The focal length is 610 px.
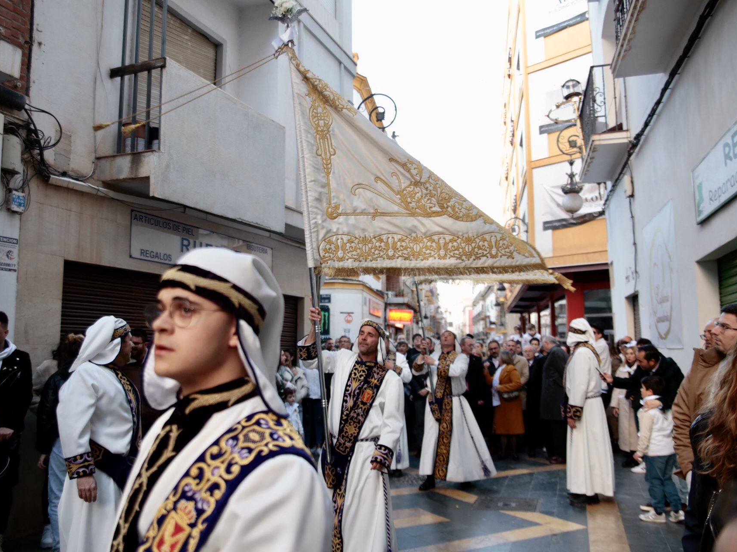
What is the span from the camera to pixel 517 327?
2231cm

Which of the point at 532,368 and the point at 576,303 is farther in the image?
the point at 576,303

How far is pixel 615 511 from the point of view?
676cm

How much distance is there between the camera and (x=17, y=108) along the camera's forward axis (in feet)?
20.0

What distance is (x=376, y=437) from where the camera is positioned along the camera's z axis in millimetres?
4506

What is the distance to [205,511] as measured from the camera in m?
1.45

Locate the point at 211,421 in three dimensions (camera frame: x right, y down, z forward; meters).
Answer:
(-0.42, 0.39, 1.64)

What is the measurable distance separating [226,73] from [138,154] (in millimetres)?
3701

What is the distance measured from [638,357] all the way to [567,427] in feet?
5.58

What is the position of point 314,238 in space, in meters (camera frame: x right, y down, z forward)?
(-0.40, -0.28, 4.50)

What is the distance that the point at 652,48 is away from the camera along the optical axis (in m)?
7.71

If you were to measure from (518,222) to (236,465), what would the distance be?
26.3 metres

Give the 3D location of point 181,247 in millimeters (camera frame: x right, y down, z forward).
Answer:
(-2659, -408, 8646)

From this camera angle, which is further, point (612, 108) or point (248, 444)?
point (612, 108)

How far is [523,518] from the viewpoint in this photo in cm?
650

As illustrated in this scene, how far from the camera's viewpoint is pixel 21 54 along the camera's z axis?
17.4 ft

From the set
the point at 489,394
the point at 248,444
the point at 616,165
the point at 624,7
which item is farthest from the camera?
the point at 616,165

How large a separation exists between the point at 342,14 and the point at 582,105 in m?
5.48

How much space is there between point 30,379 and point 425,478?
5452 mm

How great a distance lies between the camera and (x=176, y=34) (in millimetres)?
9319

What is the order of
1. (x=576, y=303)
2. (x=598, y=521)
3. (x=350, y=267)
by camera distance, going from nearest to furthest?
(x=350, y=267)
(x=598, y=521)
(x=576, y=303)

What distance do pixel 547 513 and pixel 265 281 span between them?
234 inches

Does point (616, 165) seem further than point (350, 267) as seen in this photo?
Yes
